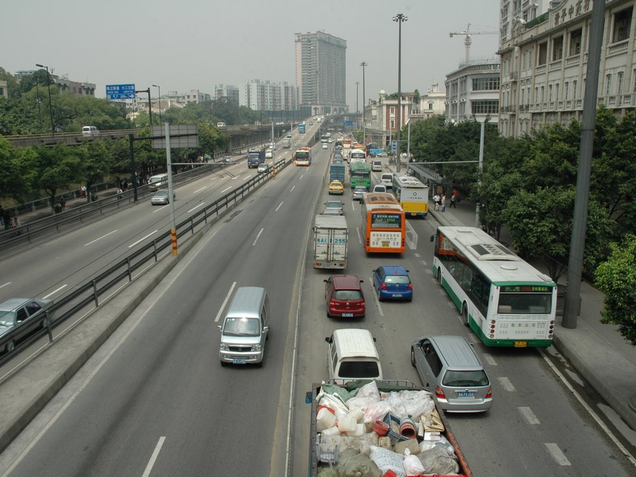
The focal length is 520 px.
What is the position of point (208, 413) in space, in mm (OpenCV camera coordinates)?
(-2954, 4717, 14006)

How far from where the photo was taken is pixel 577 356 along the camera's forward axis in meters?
17.9

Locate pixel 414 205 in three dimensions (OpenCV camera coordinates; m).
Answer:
(8.15, -2.79, 44.48)

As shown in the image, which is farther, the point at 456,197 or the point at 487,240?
the point at 456,197

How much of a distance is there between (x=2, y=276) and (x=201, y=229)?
43.6ft

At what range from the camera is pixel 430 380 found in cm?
1534

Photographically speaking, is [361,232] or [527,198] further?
[361,232]

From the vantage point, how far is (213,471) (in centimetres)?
1154

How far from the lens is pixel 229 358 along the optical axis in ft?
54.7

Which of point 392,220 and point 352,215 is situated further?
point 352,215

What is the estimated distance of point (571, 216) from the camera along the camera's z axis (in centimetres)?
2380

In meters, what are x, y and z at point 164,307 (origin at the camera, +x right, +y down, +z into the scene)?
(-6.61, 3.00, 22.42)

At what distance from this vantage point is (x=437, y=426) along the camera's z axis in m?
10.5

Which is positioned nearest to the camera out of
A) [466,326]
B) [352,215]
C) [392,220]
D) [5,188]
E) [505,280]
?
[505,280]

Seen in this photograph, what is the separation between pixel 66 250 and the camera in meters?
32.5

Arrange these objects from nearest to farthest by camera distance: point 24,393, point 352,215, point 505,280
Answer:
1. point 24,393
2. point 505,280
3. point 352,215

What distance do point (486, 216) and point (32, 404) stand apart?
1043 inches

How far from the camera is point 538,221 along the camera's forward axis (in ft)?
77.5

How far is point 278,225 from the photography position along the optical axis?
40.8m

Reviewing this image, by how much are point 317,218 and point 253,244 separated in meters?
6.67

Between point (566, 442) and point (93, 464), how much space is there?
11446 mm

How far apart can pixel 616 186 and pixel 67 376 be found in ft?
81.1

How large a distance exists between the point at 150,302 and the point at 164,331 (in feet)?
11.8
